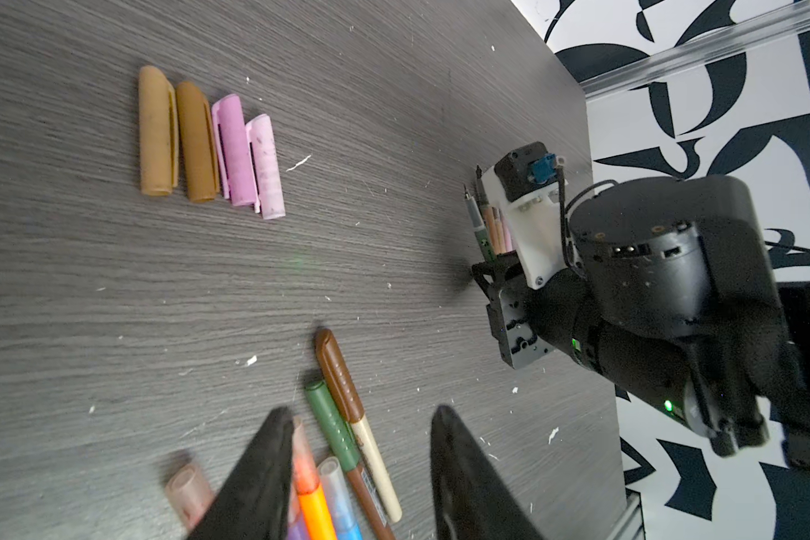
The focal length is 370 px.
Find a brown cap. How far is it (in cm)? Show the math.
Location: (332, 363)
Endpoints: (319, 330), (355, 422)
Apparent size = √((355 − 319)² + (422 − 330)²) = 99 px
Physical size ≈ 6.0 cm
Depth = focal length × physical size / apparent size = 370 × 6.0 / 99 = 22.4 cm
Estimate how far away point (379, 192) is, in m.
0.299
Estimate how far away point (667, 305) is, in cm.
17.1
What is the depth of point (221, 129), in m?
0.208
